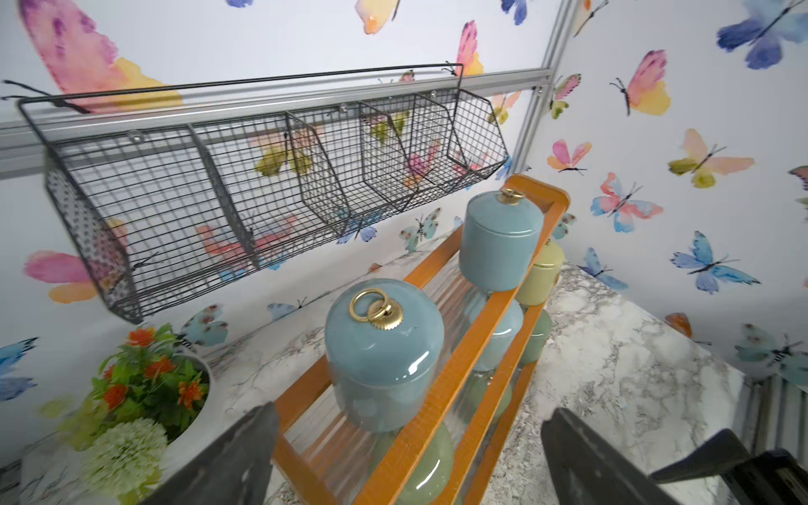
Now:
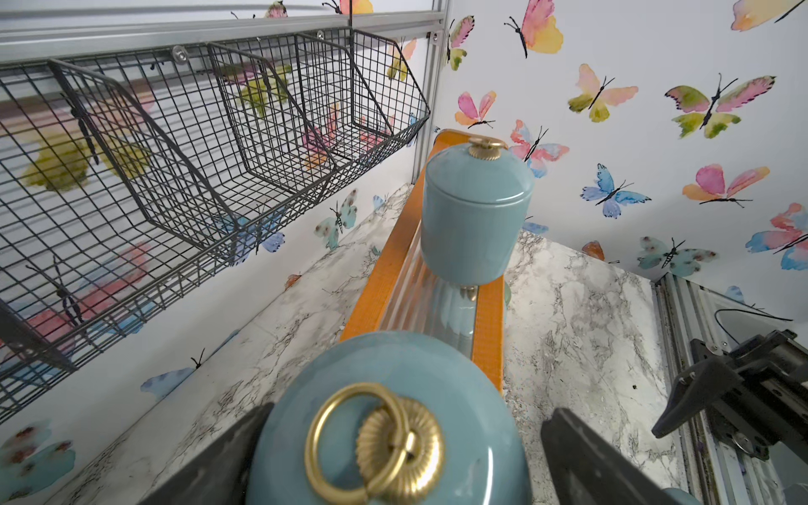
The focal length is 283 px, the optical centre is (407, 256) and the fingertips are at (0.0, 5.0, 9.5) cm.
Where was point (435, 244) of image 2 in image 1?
[466, 255]
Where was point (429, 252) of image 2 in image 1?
[461, 260]
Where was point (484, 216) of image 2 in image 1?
[499, 241]
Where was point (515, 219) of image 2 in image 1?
[523, 250]
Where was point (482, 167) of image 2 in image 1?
[503, 209]
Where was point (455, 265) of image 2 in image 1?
[477, 273]
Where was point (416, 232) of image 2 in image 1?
[459, 245]
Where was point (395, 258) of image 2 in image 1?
[439, 259]
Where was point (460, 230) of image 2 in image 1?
[482, 249]
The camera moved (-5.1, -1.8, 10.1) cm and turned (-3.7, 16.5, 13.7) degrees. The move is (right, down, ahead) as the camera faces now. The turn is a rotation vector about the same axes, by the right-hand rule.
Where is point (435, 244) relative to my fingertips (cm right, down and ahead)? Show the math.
Same point in image 1: (466, 255)
Lens distortion: small
Corrected for the turn = (466, 255) rotated by (3.7, -16.5, -13.7) degrees = (380, 233)
Parallax in x = 380 - 435 = -55 px
Pixels from centre = 380 - 407 = -27 px
Depth = (focal length * move right - pixels from centre * move ahead) / parallax = (283 * (-5.1) - (-27) * 10.1) / (-55) = (-1443.3 - (-272.7)) / (-55) = -1170.6 / (-55) = 21.3 cm
Right of the camera = (x - centre x) * depth / focal length = (435 - 407) * 21.3 / 283 = 2.1 cm
Down from the camera = (y - centre y) * depth / focal length = (244 - 256) * 21.3 / 283 = -0.9 cm
Offset = (right, down, depth) - fingertips = (2.1, -0.9, 21.3) - (0.0, 5.0, 9.5) = (2.1, -5.9, 11.8) cm
Between the fingers? no
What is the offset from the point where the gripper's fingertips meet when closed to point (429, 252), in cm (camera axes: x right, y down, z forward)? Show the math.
Same point in image 1: (461, 260)
Lens distortion: small
Corrected for the turn = (461, 260) rotated by (3.7, -16.5, -13.7) degrees = (377, 239)
Parallax in x = 377 - 429 = -52 px
Pixels from centre = 377 - 407 = -30 px
Depth = (focal length * move right - pixels from centre * move ahead) / parallax = (283 * (-5.1) - (-30) * 10.1) / (-52) = (-1443.3 - (-303)) / (-52) = -1140.3 / (-52) = 21.9 cm
Right of the camera = (x - centre x) * depth / focal length = (429 - 407) * 21.9 / 283 = 1.7 cm
Down from the camera = (y - centre y) * depth / focal length = (252 - 256) * 21.9 / 283 = -0.3 cm
Offset = (right, down, depth) - fingertips = (1.7, -0.3, 21.9) - (0.0, 5.0, 9.5) = (1.7, -5.3, 12.4) cm
Between the fingers? no
